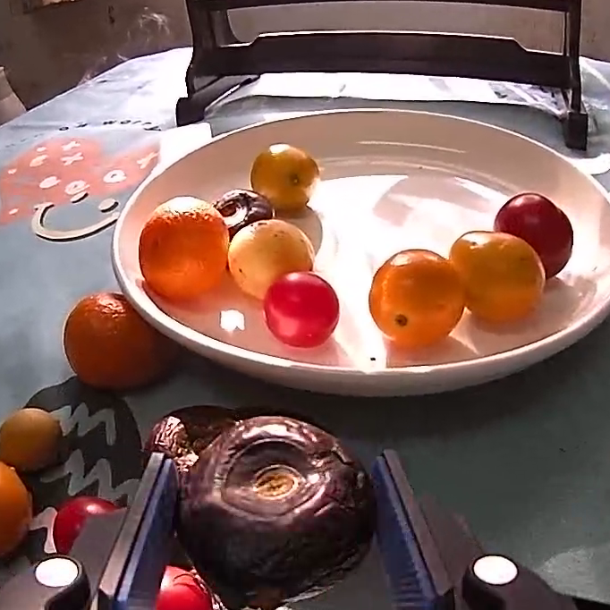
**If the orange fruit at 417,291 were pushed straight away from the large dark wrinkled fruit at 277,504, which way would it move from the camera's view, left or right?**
right

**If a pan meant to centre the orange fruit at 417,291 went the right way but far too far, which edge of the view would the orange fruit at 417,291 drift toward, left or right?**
left

